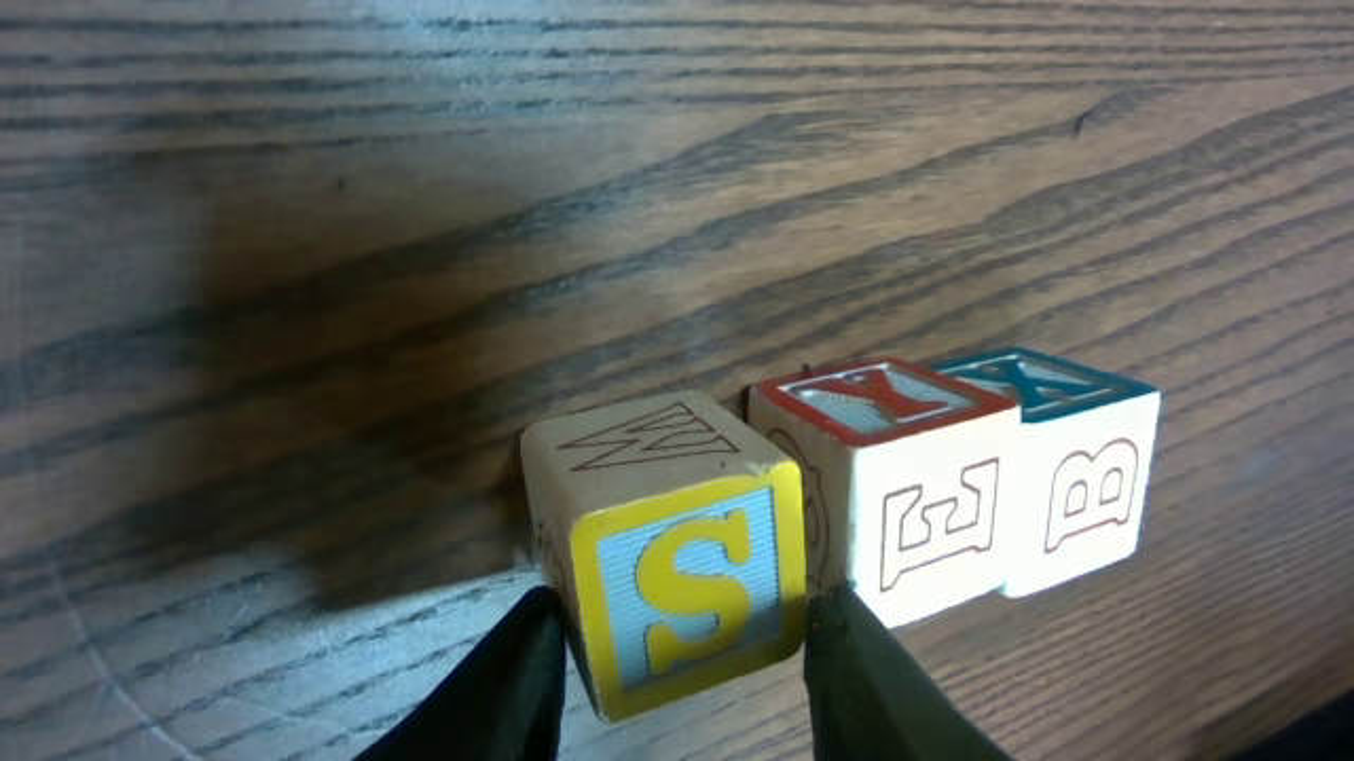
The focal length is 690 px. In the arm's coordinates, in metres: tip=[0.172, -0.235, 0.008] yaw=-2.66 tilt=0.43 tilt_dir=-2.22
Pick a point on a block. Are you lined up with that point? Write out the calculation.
Block: pixel (661, 487)
Spot straight below the gripper: (673, 625)
Offset right in the image ≈ -0.004 m
Offset up in the image ≈ 0.024 m
Image right, in the arm's axes = (cos(yaw), sin(yaw)) = (cos(-2.66), sin(-2.66)) = (-0.886, -0.463)
Image up, in the arm's axes = (-sin(yaw), cos(yaw)) = (0.463, -0.886)
Move = offset right * image right + offset up * image up = -0.004 * (-0.886, -0.463) + 0.024 * (0.463, -0.886) = (0.015, -0.019) m
New position = tip + move = (0.172, -0.235) + (0.015, -0.019) = (0.187, -0.254) m
Distance to move = sqrt(0.015^2 + (-0.019)^2) = 0.024 m
Lined up (within 0.02 m)? 0.024 >= 0.02, so no
